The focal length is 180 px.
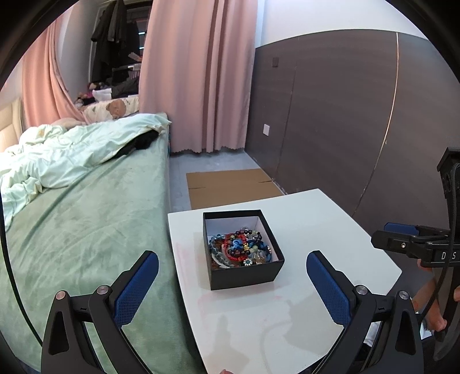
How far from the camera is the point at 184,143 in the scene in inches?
63.64

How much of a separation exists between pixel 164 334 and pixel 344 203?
898 millimetres

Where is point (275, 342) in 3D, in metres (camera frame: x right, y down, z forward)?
(0.060, 0.191, 0.175)

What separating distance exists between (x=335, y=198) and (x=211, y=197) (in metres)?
0.77

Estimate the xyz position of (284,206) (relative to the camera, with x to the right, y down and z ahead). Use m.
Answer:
(0.130, 0.018, 0.422)

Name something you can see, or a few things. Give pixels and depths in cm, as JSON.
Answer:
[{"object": "white table", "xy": [331, 230], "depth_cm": 36.2}]

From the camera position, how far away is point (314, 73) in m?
0.76

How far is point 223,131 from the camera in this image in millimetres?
1660

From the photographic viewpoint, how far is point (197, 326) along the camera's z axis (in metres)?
0.19

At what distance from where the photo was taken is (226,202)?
115.0 centimetres

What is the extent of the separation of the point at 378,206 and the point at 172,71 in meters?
1.69

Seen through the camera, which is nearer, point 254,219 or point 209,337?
point 209,337

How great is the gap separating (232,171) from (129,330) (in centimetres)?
142.6

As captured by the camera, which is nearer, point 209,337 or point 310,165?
point 209,337

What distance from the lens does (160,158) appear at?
2.068 feet

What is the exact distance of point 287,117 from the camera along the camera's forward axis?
3.654 feet

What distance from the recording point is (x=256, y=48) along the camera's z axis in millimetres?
1263

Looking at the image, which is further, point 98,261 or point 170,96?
point 170,96
